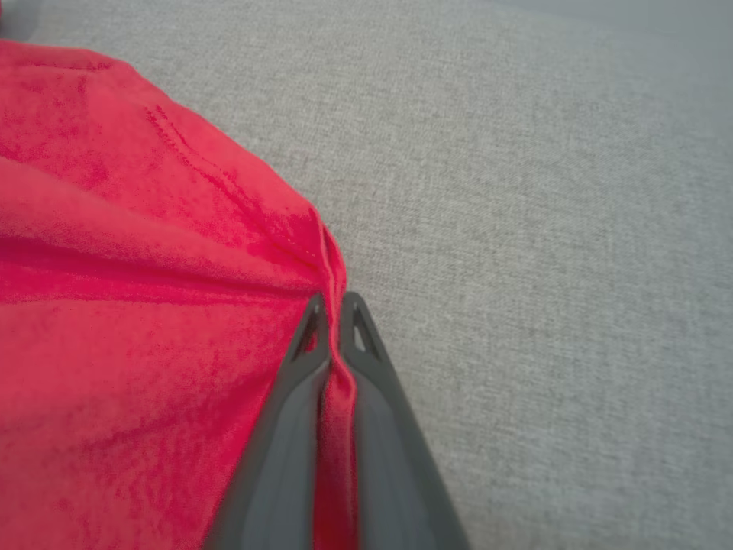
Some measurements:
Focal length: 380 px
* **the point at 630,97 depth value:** 17.6 cm
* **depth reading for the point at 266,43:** 16.5 cm
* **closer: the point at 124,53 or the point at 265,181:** the point at 265,181
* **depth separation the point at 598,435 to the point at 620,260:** 2.5 cm
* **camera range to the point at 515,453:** 10.8 cm
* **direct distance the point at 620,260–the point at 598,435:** 6.0 cm
